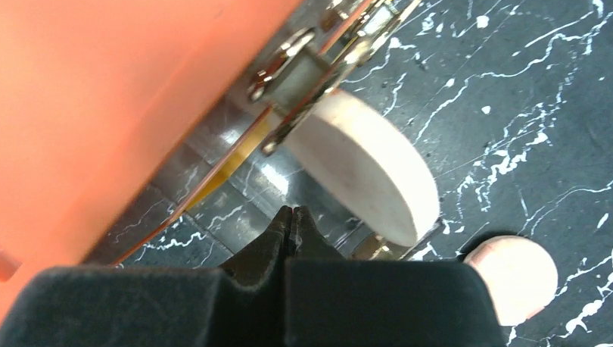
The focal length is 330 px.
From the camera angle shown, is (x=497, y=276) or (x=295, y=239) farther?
(x=497, y=276)

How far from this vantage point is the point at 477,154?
0.644ft

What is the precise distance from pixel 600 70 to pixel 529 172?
2.60 inches

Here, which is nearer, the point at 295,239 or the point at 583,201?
the point at 295,239

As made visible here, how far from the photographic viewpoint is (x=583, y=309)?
0.696 ft

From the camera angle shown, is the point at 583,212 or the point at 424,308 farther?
the point at 583,212

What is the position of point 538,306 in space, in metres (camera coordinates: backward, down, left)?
(-0.200, 0.083, -0.144)

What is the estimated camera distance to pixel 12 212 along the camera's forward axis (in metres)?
0.066

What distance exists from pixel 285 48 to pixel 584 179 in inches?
8.36

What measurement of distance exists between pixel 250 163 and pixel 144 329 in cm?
18.2

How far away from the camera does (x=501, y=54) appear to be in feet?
0.600

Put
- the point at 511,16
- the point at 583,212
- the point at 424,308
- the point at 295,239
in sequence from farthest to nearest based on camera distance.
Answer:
the point at 583,212 → the point at 511,16 → the point at 295,239 → the point at 424,308

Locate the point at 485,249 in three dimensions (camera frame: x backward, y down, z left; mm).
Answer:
(-199, 47, -110)

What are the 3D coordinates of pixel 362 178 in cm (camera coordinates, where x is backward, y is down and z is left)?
(-12.5, 0.2, -2.2)

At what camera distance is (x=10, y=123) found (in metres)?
0.062

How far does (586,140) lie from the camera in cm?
18.9

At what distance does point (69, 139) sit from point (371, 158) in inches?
3.26

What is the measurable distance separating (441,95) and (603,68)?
0.292ft

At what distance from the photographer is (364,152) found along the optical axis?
0.111 metres

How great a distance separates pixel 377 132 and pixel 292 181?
0.105 m

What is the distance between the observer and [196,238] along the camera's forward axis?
22.4cm

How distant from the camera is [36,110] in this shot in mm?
61

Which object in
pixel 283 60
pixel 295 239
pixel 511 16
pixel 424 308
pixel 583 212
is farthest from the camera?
pixel 583 212
